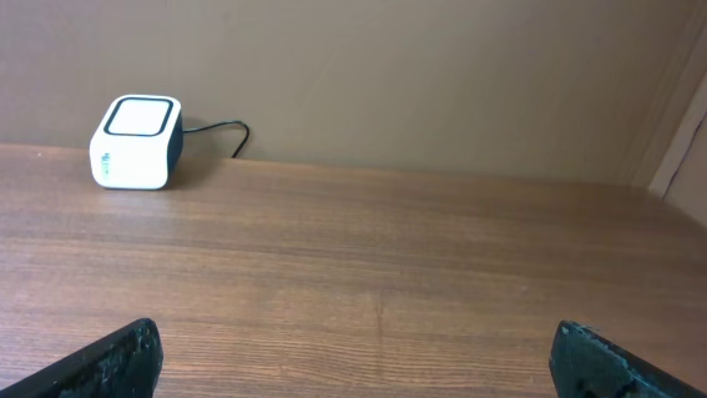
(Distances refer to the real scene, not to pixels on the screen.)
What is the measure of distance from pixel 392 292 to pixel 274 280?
0.111 meters

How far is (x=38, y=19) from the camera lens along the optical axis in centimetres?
54.1

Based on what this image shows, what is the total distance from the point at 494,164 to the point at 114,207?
0.545 m

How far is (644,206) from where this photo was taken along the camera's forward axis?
2.028ft

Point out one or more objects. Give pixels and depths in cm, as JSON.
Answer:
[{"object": "scanner", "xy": [137, 140], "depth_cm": 49.1}]

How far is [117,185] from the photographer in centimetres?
50.2

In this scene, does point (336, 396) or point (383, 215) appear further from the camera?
point (383, 215)

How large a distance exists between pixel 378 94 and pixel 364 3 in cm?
12.6

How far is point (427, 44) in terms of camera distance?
0.570 meters

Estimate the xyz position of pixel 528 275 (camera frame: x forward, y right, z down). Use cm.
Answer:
(42.9, 18.6, 8.1)

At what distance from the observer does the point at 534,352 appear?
0.335 metres

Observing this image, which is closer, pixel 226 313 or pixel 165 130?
pixel 226 313

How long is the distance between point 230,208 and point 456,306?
0.931 feet

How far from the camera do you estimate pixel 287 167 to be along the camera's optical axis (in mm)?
608

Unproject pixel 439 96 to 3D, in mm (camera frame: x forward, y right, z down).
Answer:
(604, 129, -154)

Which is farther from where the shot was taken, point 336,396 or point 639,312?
point 639,312

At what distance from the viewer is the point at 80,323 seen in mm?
317

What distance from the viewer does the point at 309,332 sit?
33.2cm
